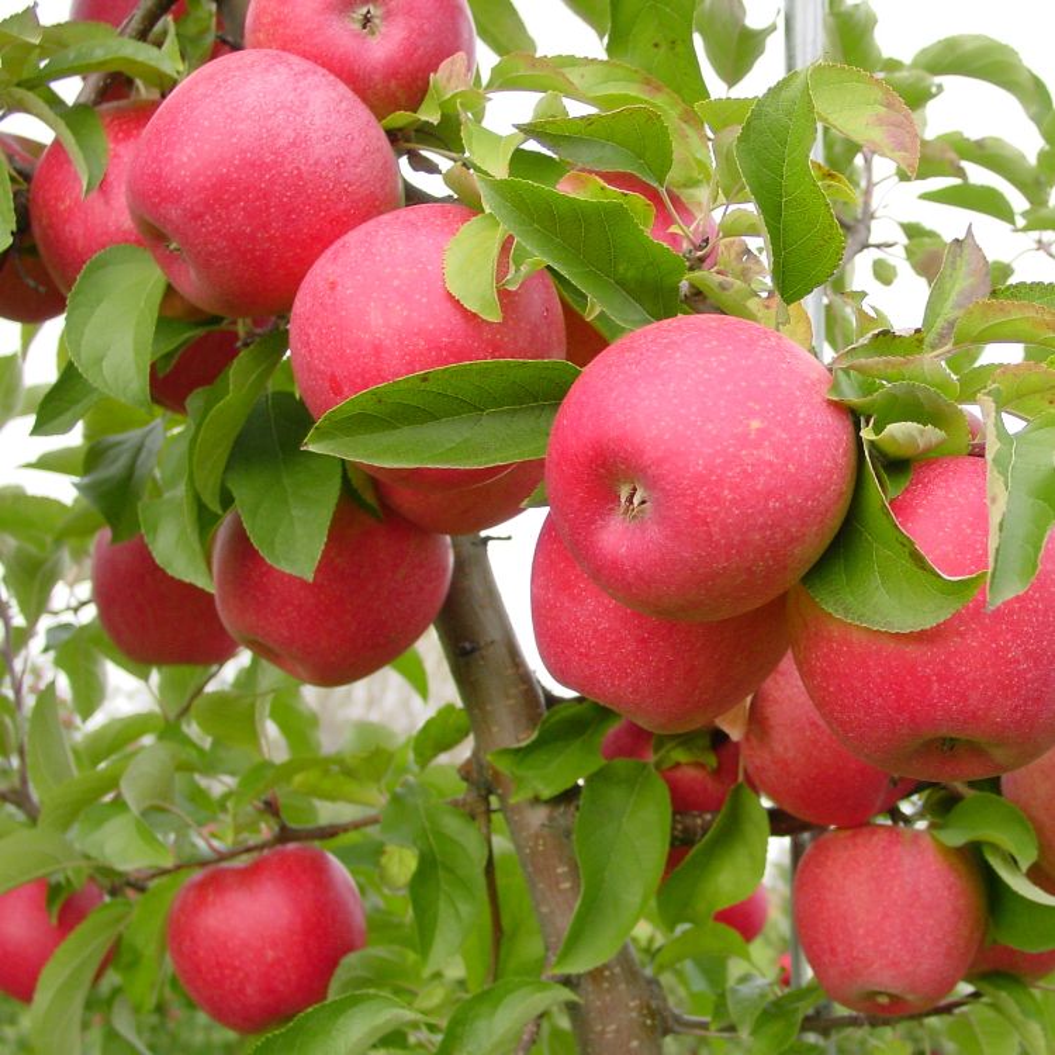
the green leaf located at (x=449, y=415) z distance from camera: 22 inches.
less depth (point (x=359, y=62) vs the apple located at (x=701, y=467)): The apple located at (x=701, y=467).
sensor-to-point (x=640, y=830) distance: 28 inches.
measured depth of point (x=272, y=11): 27 inches.
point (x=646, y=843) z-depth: 28 inches.
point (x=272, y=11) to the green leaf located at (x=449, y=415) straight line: 8 inches.
